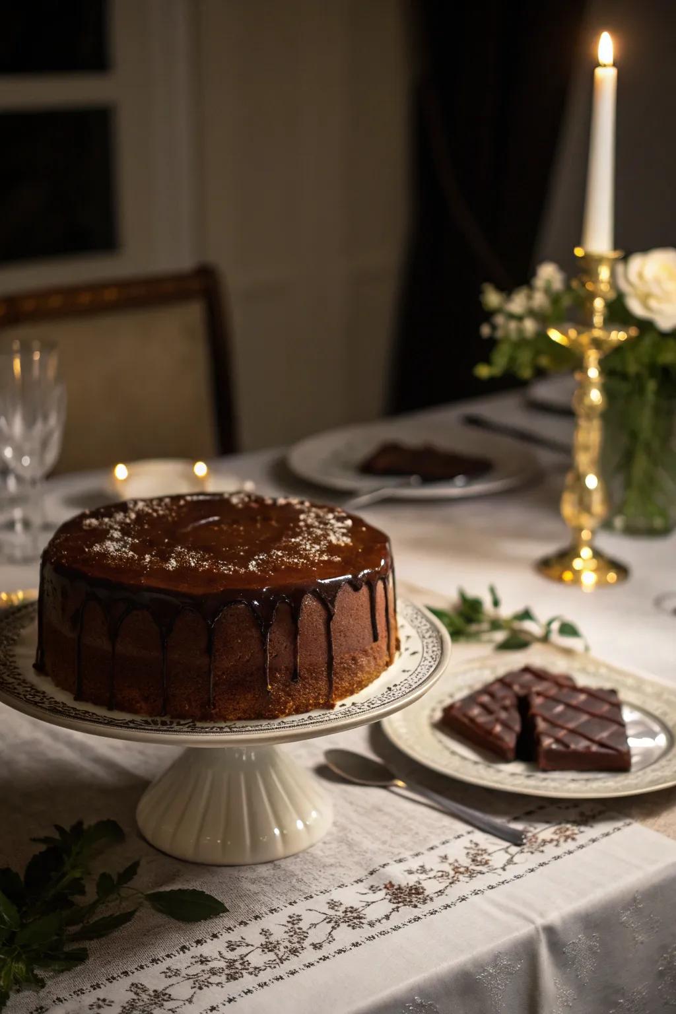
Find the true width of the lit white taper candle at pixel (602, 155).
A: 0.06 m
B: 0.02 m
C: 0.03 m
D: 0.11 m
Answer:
B
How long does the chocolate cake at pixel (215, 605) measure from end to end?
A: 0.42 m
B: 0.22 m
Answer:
B
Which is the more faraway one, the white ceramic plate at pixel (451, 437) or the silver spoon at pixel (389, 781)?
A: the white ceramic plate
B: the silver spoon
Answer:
A
